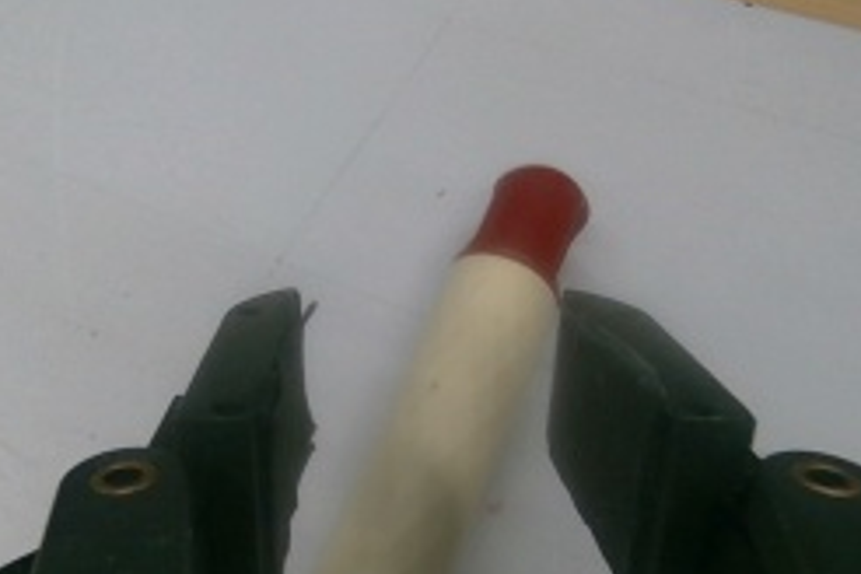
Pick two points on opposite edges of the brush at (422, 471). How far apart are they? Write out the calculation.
Physical size ≈ 2.1 cm
Edges: (376, 451), (485, 499)
Size in the image = sqrt((485 - 376)^2 + (499 - 451)^2) = 119 px
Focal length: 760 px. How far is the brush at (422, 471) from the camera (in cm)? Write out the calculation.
Depth = focal length * physical size / size in the image = 760 * 2.1 / 119 = 13.4 cm
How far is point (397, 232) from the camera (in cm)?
18.6
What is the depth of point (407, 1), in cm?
23.6
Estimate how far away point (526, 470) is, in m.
0.153
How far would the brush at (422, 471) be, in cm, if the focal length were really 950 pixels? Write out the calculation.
Depth = focal length * physical size / size in the image = 950 * 2.1 / 119 = 16.8 cm
